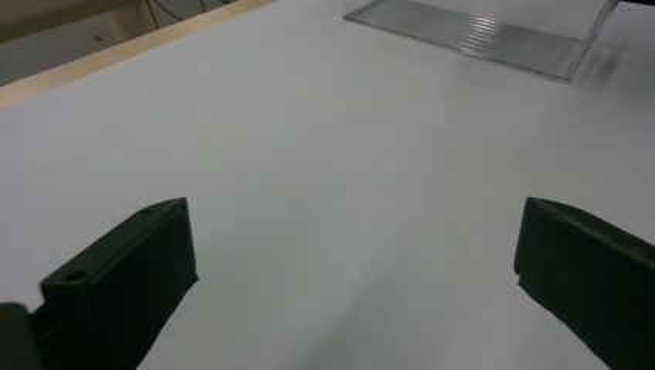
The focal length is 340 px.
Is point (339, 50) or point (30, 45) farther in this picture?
point (30, 45)

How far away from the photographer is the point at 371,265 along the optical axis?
0.183 meters

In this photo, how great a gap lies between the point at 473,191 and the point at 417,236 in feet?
0.180

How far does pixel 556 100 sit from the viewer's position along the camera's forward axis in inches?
11.31

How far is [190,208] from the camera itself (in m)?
0.211

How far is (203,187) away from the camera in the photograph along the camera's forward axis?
0.224 metres

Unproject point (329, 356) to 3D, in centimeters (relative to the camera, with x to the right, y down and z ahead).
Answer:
(0.1, 7.8, 15.2)

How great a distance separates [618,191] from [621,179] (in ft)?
0.044

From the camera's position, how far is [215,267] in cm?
18.3

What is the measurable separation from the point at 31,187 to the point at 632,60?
0.529 m

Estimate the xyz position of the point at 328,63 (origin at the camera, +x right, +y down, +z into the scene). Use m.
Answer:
(0.001, -0.122, 0.335)

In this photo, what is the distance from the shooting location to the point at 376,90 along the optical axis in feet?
0.992

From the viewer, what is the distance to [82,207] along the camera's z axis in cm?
21.3

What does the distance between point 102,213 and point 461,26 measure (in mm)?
394

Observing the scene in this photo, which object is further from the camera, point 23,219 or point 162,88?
point 162,88

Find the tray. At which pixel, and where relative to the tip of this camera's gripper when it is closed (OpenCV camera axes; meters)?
(479,36), offset (0.157, -0.171, 0.252)

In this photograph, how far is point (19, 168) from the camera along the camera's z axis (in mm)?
237

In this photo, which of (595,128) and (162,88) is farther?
(162,88)
